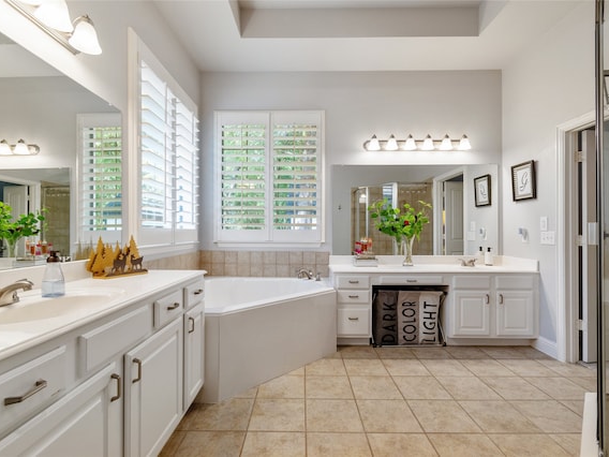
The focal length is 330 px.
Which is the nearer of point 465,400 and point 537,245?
point 465,400

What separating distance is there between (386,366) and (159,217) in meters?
2.23

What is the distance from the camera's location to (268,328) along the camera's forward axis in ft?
8.21

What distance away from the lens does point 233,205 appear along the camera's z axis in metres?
3.64

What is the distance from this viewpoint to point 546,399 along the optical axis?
7.51ft

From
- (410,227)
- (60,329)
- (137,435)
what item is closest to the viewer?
(60,329)

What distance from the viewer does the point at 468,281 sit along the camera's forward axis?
3.21 meters

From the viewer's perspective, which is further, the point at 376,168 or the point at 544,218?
the point at 376,168

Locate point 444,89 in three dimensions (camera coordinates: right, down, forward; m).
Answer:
(1.55, -1.54, 3.69)

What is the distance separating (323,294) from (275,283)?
69 cm

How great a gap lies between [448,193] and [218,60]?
288cm

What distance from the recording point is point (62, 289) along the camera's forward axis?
4.33ft

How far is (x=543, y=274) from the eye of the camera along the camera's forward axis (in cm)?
312

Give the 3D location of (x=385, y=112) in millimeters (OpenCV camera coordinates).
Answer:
(901, -1299, 3695)

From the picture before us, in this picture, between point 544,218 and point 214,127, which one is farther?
point 214,127

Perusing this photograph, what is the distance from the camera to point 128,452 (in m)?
1.19

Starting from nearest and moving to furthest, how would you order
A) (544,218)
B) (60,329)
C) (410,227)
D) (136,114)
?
(60,329)
(136,114)
(544,218)
(410,227)

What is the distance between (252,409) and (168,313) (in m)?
0.95

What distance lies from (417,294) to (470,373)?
0.81 metres

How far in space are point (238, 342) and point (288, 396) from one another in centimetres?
50

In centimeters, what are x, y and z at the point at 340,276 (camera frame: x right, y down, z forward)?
(34, 46, 316)

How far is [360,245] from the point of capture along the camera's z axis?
3611 millimetres

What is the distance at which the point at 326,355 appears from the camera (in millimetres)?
2984
